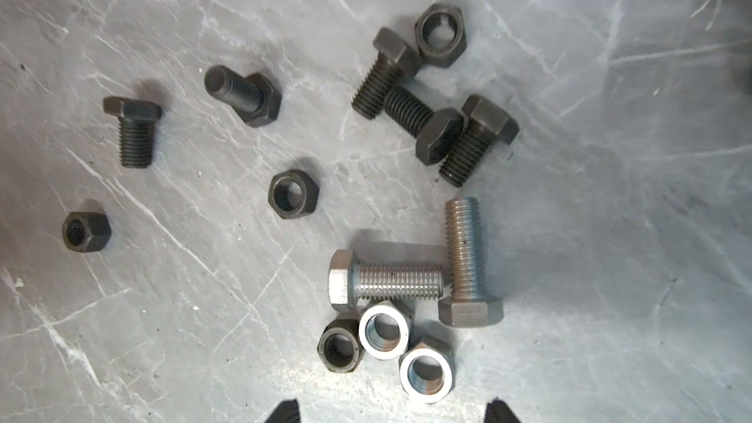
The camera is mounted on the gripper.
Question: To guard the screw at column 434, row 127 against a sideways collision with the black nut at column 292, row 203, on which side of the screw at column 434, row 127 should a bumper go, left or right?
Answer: left

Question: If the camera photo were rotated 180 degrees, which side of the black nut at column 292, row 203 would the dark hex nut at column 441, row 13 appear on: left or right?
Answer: left

